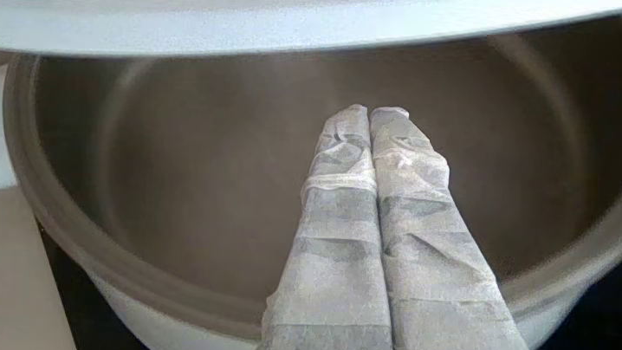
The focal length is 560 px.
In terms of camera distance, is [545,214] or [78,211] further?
[545,214]

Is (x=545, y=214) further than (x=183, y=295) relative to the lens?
Yes

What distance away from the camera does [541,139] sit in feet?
1.131

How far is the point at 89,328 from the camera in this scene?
0.309 m

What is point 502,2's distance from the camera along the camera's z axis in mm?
115

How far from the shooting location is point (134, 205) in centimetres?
32.4

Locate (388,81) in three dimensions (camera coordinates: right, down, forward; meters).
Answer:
(0.054, -0.066, 0.395)

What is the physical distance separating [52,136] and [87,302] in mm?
99

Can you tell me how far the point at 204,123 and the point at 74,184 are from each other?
4.45 inches

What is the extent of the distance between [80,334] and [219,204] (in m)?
0.104

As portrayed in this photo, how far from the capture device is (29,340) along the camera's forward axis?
12.08 inches

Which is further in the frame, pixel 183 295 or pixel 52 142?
pixel 52 142

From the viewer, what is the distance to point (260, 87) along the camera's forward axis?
1.306 ft

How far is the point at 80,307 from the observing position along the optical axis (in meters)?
0.317

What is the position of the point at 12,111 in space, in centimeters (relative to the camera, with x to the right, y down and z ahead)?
(-13.4, -2.9, 25.8)

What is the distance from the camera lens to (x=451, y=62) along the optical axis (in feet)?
1.268

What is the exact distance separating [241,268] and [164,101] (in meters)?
0.128

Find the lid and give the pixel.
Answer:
(373, 13)
